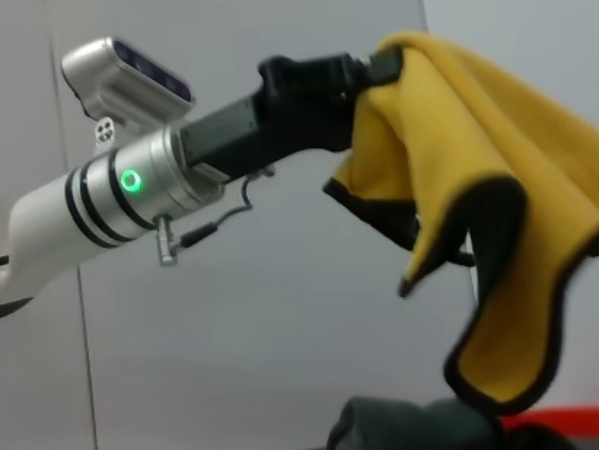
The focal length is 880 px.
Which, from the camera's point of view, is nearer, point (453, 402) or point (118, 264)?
point (453, 402)

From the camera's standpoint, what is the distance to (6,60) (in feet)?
2.504

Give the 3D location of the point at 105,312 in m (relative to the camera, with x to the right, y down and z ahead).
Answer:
(-0.161, 0.073, 0.750)

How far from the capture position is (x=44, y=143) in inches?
30.00

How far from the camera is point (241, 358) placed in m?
0.782

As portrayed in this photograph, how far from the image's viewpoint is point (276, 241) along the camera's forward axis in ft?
2.678

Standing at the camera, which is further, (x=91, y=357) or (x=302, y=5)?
(x=302, y=5)

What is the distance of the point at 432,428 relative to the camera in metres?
0.589

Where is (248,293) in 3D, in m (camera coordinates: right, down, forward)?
(-0.046, 0.062, 0.797)

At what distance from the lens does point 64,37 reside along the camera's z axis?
0.785 m

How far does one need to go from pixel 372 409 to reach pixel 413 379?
24.8 cm

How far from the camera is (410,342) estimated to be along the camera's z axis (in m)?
0.841

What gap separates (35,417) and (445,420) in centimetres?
32.7

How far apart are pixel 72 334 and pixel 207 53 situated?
28.5 cm

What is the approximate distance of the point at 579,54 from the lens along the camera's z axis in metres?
0.732

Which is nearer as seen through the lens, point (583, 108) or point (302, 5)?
point (583, 108)

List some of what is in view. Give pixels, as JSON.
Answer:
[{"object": "yellow towel", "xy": [528, 208]}]

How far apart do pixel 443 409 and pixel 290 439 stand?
21.4 cm
